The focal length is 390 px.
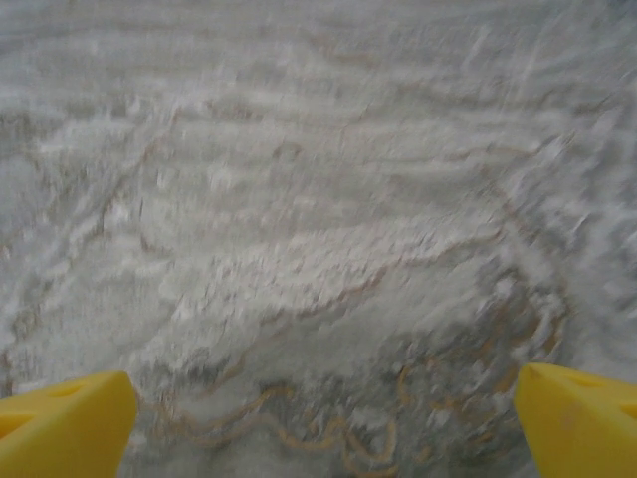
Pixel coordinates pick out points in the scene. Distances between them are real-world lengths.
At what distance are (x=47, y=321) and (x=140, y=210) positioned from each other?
0.198ft

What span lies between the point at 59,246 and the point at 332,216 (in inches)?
4.91

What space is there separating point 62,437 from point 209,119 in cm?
18.4

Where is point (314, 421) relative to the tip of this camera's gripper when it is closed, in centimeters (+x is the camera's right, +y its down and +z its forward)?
(-0.3, 2.4, 3.3)

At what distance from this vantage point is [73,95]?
0.245 m

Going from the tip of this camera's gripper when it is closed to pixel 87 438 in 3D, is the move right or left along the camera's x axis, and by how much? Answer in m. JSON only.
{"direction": "left", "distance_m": 0.048}

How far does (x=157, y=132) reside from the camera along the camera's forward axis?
0.217m

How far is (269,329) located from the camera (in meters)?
0.146

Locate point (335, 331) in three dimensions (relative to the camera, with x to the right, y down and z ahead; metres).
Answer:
(0.006, 0.034, 0.144)

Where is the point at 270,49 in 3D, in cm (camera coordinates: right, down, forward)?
(-3.4, -12.9, 26.2)

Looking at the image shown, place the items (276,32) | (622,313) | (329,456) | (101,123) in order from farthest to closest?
(276,32) → (101,123) → (622,313) → (329,456)

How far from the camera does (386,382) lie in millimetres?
132

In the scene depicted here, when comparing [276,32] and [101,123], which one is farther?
[276,32]

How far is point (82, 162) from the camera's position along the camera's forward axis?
0.207 meters

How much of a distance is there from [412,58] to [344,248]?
15.2 cm

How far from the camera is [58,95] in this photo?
0.807 feet

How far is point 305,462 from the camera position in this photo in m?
0.120

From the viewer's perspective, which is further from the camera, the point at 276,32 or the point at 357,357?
the point at 276,32

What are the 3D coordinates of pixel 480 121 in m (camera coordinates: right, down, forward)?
(0.086, -0.063, 0.206)

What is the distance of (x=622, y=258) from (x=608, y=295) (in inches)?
0.79

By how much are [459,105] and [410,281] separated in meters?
0.118

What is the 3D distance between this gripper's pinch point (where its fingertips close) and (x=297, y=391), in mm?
43

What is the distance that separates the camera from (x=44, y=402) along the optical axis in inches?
2.93

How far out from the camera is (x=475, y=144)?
0.197 m

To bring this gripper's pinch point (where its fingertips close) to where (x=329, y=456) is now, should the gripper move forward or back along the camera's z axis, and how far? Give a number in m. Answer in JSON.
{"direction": "forward", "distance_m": 0.027}

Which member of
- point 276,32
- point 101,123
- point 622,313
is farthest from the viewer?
point 276,32
